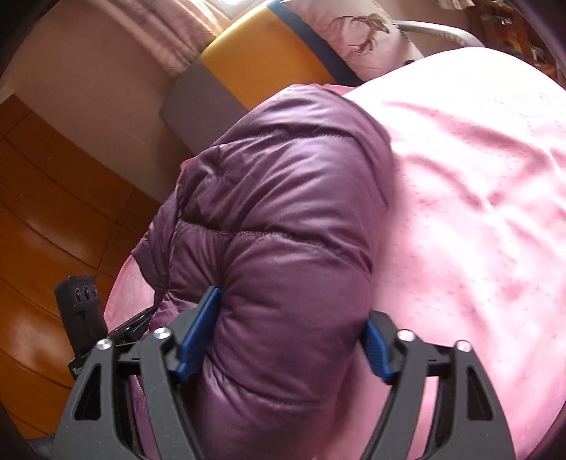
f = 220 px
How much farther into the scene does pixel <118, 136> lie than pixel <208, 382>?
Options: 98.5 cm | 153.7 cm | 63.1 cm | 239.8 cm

98.5 cm

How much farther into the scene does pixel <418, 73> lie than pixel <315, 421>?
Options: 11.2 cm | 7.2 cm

11.2 cm

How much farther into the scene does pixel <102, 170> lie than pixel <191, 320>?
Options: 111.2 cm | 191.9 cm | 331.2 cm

111.2 cm

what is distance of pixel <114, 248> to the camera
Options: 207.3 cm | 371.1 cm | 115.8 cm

115.8 cm

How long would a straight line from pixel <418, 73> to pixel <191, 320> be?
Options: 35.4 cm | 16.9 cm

35.4 cm

